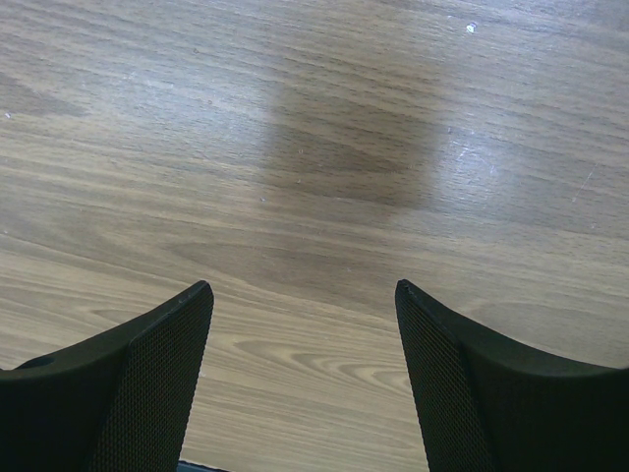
depth of the surface at <575, 77>: 0.129 metres
depth of the surface at <306, 129>: 0.152 metres
depth of the surface at <187, 448>: 0.330 metres
depth of the surface at <226, 341>: 0.236 metres
